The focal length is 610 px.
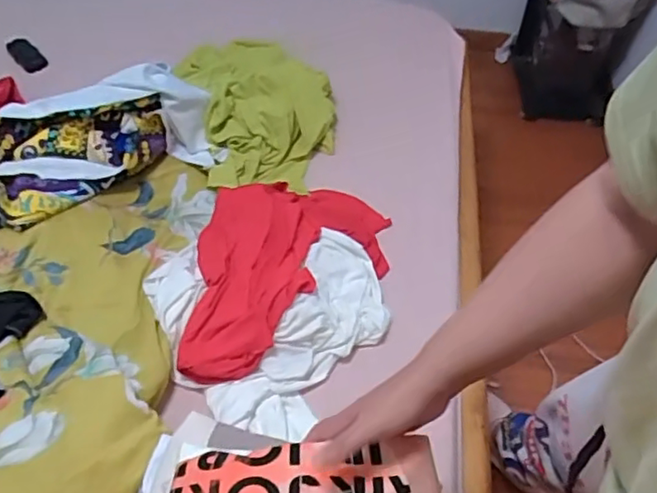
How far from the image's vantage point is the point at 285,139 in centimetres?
114.2

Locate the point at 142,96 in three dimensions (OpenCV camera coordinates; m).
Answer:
(-0.317, -0.256, 1.055)

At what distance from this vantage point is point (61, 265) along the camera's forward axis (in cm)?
92.8

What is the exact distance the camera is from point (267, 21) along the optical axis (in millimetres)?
1474

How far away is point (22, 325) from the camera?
0.844 metres

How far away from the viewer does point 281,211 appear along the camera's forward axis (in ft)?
3.279

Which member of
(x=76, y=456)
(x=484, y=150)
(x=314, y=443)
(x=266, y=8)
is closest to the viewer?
(x=314, y=443)

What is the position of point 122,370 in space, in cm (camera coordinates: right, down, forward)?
(-27.3, 16.4, 82.2)

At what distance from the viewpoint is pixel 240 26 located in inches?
60.53

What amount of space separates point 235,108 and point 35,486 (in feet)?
2.330

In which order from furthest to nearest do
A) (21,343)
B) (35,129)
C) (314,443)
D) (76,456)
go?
1. (35,129)
2. (21,343)
3. (76,456)
4. (314,443)

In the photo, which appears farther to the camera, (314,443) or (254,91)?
(254,91)

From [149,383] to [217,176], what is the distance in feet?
1.373

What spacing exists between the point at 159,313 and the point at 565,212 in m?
0.616

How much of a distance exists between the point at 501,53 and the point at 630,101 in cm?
192.7

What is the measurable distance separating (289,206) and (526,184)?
107.3 centimetres

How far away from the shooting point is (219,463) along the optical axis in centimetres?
58.7

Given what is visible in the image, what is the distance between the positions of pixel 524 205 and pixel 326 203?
0.959 m

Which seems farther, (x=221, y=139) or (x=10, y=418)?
(x=221, y=139)

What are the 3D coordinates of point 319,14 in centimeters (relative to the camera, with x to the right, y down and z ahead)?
(-2.2, -56.6, 148.6)

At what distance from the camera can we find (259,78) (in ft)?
3.662

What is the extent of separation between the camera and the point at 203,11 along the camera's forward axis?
148.2cm

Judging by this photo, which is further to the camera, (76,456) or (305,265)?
(305,265)
